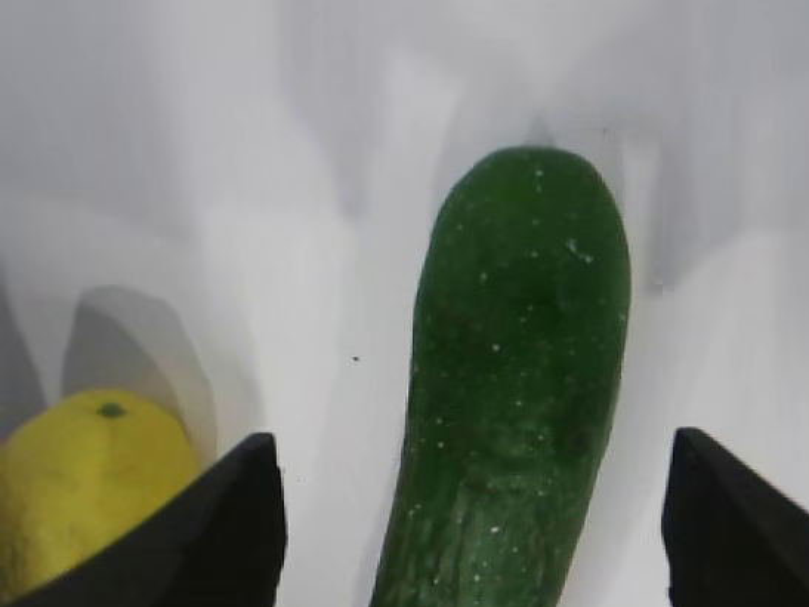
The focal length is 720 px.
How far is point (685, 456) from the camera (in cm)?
10.6
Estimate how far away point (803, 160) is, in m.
0.150
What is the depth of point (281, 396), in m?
0.195
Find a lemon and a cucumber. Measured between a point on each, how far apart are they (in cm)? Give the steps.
Lemon: at (82, 481), depth ≈ 16.7 cm
Cucumber: at (510, 444), depth ≈ 13.5 cm
Offset in the image plane ≈ 9.7 cm
Depth offset = 16.7 - 13.5 = 3.2 cm
Distance = sqrt(offset in the image plane^2 + depth offset^2) = sqrt(9.7^2 + 3.2^2) = 10.2 cm
